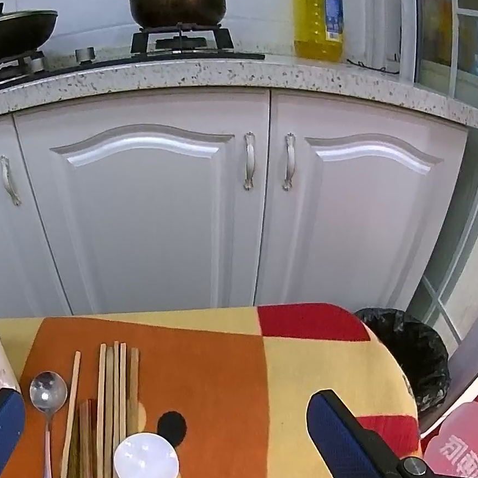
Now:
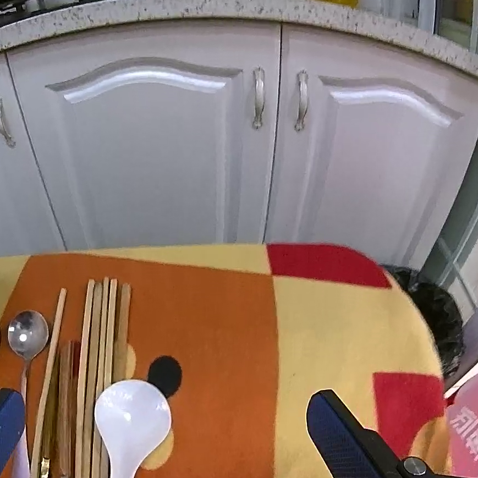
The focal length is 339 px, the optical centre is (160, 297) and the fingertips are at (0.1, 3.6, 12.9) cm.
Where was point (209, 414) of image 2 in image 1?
[210, 460]
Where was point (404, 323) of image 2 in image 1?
[381, 371]
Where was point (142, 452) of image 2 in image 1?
out of view
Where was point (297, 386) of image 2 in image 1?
[286, 434]
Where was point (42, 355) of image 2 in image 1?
[62, 411]
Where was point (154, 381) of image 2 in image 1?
[162, 433]
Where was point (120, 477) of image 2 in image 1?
out of view
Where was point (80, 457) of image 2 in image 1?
out of view
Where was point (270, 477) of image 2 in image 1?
out of view
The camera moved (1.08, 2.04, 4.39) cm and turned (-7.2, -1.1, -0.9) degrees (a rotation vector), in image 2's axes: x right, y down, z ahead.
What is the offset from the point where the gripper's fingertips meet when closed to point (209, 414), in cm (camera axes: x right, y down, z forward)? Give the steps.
Match in image 1: (210, 460)
Lens distortion: too large to triangulate
Estimated depth ~ 23.4 cm
Right of the camera ~ 3.5 cm
Down from the camera ~ 8.5 cm
Offset = (right, down, depth) - fingertips = (3.5, 8.5, 23.4) - (0.1, 3.6, 12.9) = (3.4, 4.9, 10.5) cm
Would the fingertips close on that exact spot? no
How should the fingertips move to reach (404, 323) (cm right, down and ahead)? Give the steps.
Match in image 1: (381, 371)
Lens distortion: too large to triangulate
Estimated depth ~ 25.7 cm
Right of the camera ~ 22.8 cm
Down from the camera ~ 2.5 cm
Offset = (right, down, depth) - fingertips = (22.8, 2.5, 25.7) - (0.1, 3.6, 12.9) = (22.7, -1.1, 12.8) cm
Would the fingertips close on that exact spot? no
